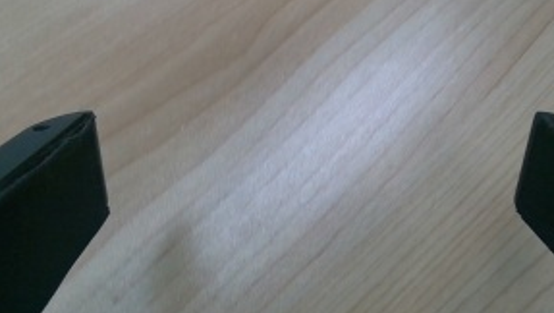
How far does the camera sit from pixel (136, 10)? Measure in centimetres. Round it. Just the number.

16

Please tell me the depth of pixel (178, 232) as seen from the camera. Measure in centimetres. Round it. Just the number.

12

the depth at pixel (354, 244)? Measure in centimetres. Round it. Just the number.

12

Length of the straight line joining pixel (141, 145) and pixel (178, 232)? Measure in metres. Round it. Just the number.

0.03

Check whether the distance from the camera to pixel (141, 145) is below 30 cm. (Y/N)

Y.

